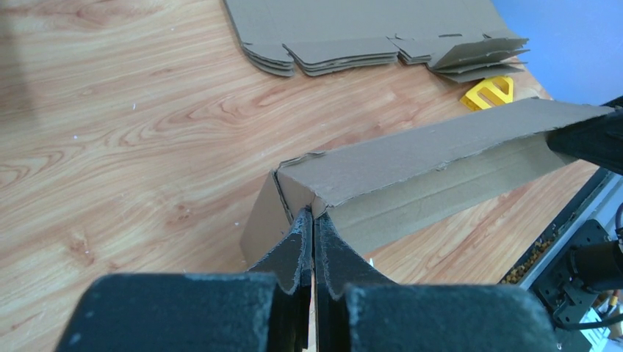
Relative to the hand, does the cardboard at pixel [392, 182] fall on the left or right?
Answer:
Right
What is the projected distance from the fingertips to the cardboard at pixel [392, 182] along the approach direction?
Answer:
Roughly 1.2 cm
